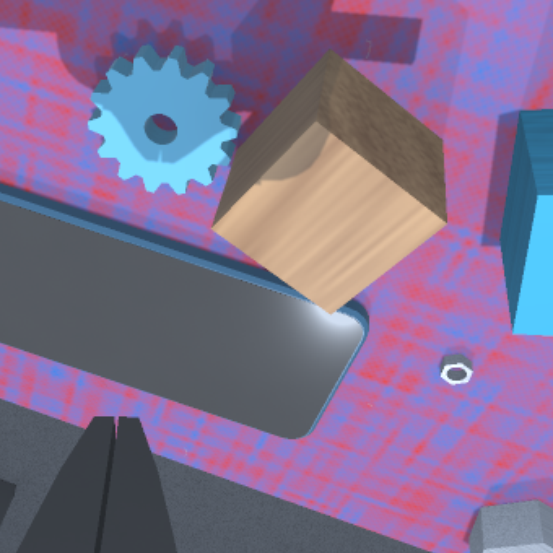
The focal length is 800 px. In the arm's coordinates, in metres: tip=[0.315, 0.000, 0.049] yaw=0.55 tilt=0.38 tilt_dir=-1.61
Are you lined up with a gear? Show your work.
Gear: pixel (173, 100)
Where the gripper would land: (227, 132)
Offset right in the image ≈ -0.017 m
Offset up in the image ≈ 0.009 m
Image right, in the arm's axes = (cos(yaw), sin(yaw)) = (cos(0.55), sin(0.55)) = (0.853, 0.523)
Image up, in the arm's axes = (-sin(yaw), cos(yaw)) = (-0.523, 0.853)
Move = offset right × image right + offset up × image up = -0.017 × (0.853, 0.523) + 0.009 × (-0.523, 0.853) = (-0.019, -0.001) m
New position = tip + move = (0.315, 0.000) + (-0.019, -0.001) = (0.296, -0.001) m
Distance to move = √((-0.019)² + (-0.001)²) = 0.019 m
Lined up (within 0.02 m)? 0.019 < 0.02, so yes
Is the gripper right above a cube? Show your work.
Cube: pixel (334, 186)
Where the gripper would land: (227, 132)
Offset right in the image ≈ 0.033 m
Offset up in the image ≈ 0.008 m, after correcting for the viewing angle (in raw pixels, the point is below the landing spot)
Image right, in the arm's axes = (cos(yaw), sin(yaw)) = (cos(0.55), sin(0.55)) = (0.853, 0.523)
Image up, in the arm's axes = (-sin(yaw), cos(yaw)) = (-0.523, 0.853)
Move = offset right × image right + offset up × image up = 0.033 × (0.853, 0.523) + 0.008 × (-0.523, 0.853) = (0.024, 0.024) m
New position = tip + move = (0.315, 0.000) + (0.024, 0.024) = (0.339, 0.024) m
Distance to move = √(0.024² + 0.024²) = 0.034 m
Lined up (within 0.02 m)? 0.034 ≥ 0.02, so no
